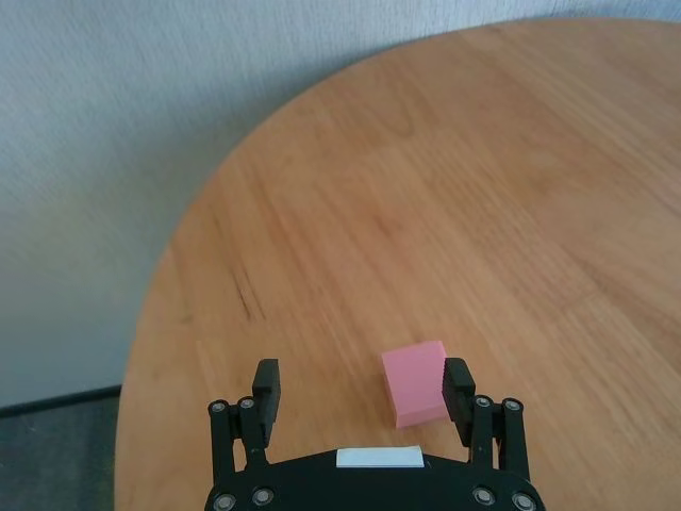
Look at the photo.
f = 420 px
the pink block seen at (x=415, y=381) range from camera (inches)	7.6
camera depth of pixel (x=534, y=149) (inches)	11.9
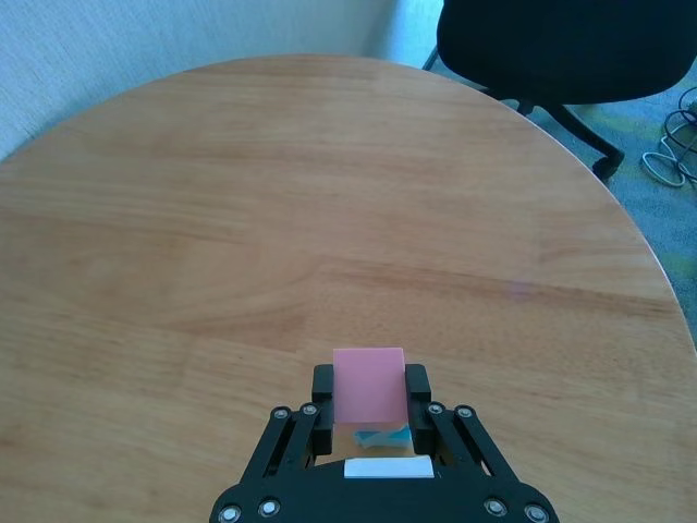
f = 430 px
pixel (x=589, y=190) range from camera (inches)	12.5
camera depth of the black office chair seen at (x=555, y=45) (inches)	34.7
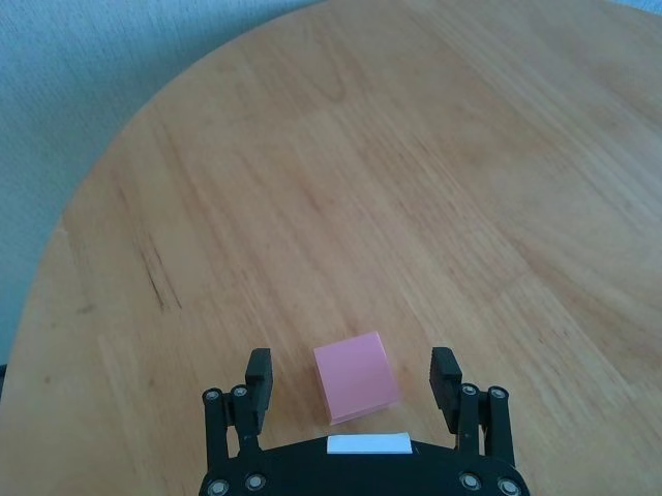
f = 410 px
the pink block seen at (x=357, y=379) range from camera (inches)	6.7
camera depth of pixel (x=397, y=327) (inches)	8.4
